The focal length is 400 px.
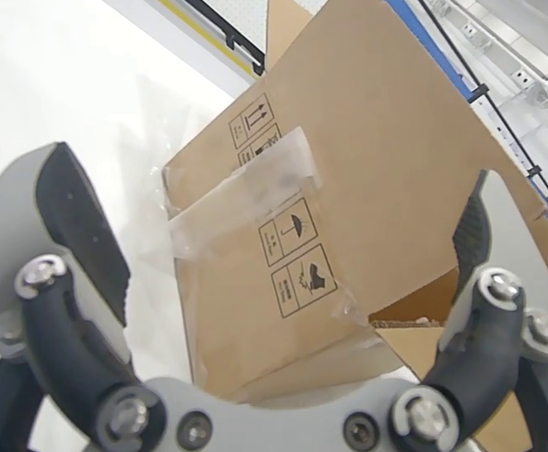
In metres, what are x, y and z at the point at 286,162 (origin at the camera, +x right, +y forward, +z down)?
(0.009, 0.294, -0.047)

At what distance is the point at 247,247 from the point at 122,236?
0.370 feet

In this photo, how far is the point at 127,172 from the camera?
1.261 ft

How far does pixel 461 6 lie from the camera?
7244mm

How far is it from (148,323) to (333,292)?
0.498 ft

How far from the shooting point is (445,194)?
23.1cm

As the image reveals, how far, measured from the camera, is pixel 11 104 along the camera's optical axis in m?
0.319

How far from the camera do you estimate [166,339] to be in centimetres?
32.9

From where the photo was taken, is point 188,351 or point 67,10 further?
point 67,10

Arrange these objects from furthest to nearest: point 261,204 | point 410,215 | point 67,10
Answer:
point 67,10 → point 261,204 → point 410,215

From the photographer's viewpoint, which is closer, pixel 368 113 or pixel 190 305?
pixel 368 113

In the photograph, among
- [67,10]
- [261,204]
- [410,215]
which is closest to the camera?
[410,215]

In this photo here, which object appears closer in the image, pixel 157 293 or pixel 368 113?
pixel 368 113

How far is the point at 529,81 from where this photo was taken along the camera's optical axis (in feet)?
22.664

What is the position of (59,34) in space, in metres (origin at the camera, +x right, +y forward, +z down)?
(-0.238, 0.401, -0.208)

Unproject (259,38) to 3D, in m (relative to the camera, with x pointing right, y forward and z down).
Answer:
(-0.094, 2.442, -1.227)

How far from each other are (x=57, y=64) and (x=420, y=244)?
15.11 inches

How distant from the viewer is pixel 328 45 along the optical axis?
1.054 ft

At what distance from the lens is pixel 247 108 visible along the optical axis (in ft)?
1.179

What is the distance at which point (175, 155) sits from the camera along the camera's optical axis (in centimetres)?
45.2

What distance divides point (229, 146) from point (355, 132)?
0.131m

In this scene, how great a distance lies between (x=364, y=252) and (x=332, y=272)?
0.025 meters

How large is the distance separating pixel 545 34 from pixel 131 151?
9.124 m
